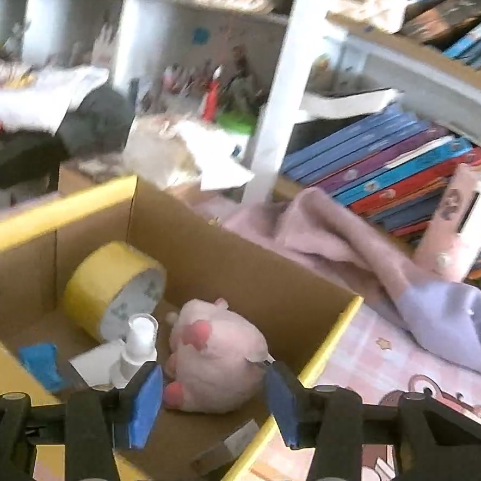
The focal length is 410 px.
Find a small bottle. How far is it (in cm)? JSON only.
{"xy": [139, 350], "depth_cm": 22.6}
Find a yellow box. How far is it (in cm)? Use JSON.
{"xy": [30, 252], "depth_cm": 30.8}
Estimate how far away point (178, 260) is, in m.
0.38
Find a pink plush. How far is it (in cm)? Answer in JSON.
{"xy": [215, 345], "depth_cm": 28.6}
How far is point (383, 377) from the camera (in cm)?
39.9
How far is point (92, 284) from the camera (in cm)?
30.5
